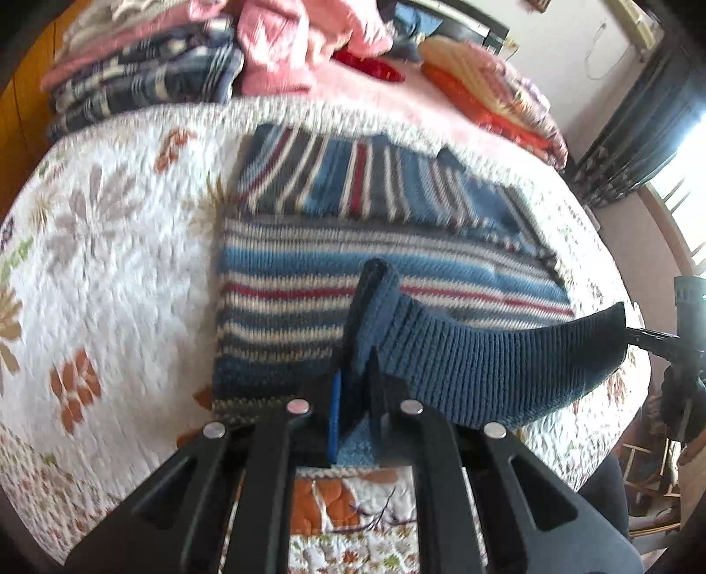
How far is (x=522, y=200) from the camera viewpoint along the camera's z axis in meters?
0.435

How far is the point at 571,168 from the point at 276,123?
2.820m

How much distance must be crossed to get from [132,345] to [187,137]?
0.983ft

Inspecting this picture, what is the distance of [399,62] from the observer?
93.5 cm

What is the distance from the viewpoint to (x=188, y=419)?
6.17 inches

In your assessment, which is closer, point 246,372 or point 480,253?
point 246,372

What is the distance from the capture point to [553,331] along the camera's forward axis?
0.158 metres

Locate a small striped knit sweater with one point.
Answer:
[353,247]

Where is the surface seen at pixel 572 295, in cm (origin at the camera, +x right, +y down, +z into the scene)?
(42.0, 1.0, 39.6)

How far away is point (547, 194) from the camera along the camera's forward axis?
1.990 feet

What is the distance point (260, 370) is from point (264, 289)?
6.9cm

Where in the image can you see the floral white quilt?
(110, 264)

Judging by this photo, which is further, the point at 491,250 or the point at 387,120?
the point at 387,120

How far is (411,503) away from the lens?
171mm

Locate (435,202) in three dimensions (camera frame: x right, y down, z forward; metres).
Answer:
(0.105, -0.114, 0.327)

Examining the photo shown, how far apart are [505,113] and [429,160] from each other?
1.999 feet

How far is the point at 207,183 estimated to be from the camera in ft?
0.878

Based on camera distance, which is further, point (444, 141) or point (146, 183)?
point (444, 141)

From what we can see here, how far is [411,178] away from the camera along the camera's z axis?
0.343 metres
